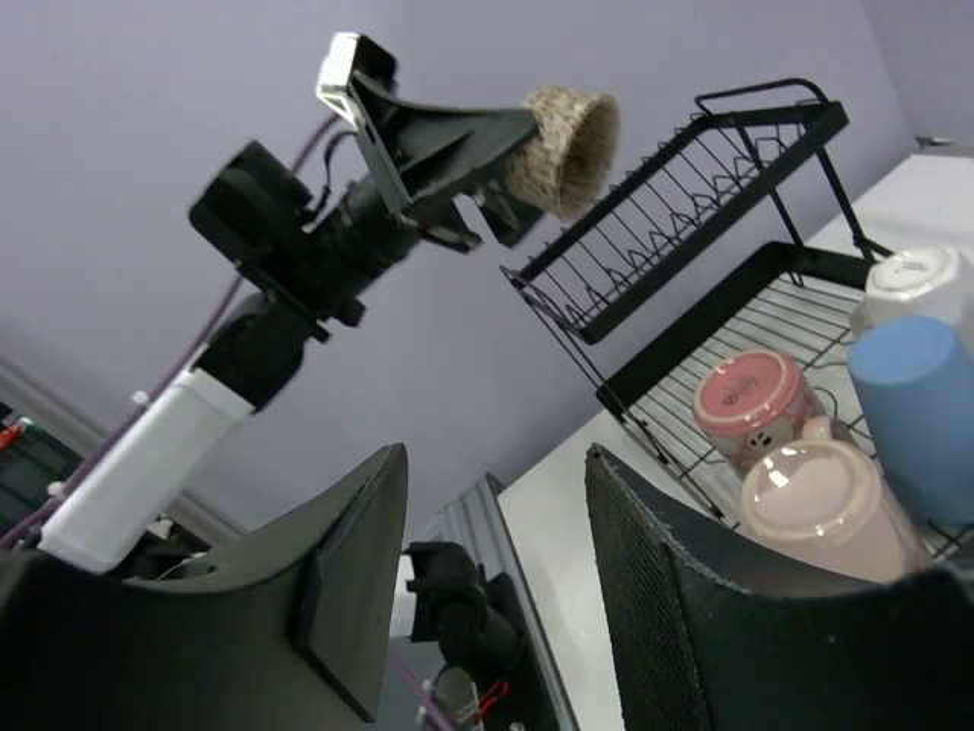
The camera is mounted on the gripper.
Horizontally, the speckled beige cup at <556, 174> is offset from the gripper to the right.
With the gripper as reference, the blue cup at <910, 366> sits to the right.
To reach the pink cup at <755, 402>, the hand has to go right.
